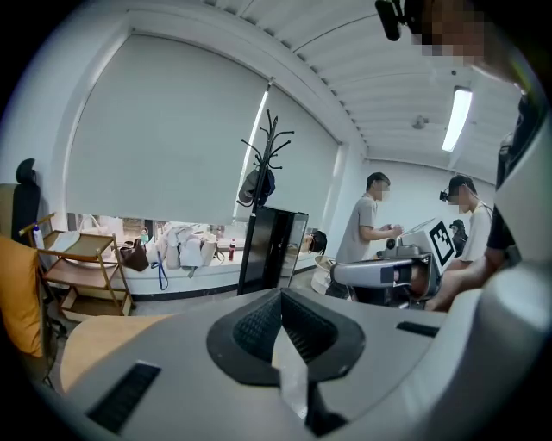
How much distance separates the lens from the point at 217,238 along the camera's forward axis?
5.422 feet

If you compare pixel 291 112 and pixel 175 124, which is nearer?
pixel 175 124

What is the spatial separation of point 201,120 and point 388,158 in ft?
11.001

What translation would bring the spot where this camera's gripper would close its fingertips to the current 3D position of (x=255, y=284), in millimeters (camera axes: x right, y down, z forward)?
(-214, 515, 1005)

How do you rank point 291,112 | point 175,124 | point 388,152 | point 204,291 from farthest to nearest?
point 388,152 > point 291,112 > point 204,291 > point 175,124

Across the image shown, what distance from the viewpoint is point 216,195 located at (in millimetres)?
1157

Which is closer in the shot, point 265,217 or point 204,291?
point 265,217

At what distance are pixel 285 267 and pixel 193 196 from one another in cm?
100.9

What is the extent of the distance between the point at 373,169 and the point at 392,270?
335.8cm

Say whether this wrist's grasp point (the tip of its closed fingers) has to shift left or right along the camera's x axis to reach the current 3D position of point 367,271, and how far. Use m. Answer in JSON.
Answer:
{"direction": "right", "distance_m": 0.096}

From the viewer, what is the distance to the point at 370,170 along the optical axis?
2499 mm

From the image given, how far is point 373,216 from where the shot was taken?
2.921 feet

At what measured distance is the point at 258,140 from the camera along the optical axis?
1.243 meters

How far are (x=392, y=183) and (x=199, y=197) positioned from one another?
344.4cm

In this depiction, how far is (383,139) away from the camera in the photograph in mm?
1863

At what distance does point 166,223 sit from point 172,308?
2.579 ft

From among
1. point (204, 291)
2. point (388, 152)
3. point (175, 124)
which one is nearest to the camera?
point (175, 124)

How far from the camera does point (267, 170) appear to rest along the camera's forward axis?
0.897 metres

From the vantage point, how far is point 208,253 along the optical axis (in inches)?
42.18

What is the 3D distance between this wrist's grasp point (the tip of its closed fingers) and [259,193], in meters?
0.847

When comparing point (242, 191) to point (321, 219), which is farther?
point (321, 219)

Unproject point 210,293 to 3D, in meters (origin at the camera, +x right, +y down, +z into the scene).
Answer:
(-0.710, 0.735, 1.165)

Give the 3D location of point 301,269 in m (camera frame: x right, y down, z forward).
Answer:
(0.391, 0.786, 2.107)

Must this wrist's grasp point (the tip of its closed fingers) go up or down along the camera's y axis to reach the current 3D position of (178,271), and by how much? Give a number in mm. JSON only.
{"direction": "down", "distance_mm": 373}

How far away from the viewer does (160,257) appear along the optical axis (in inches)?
33.73

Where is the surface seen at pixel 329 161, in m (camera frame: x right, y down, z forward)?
(0.874, -1.061, 2.033)

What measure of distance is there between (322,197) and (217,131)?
5.952 ft
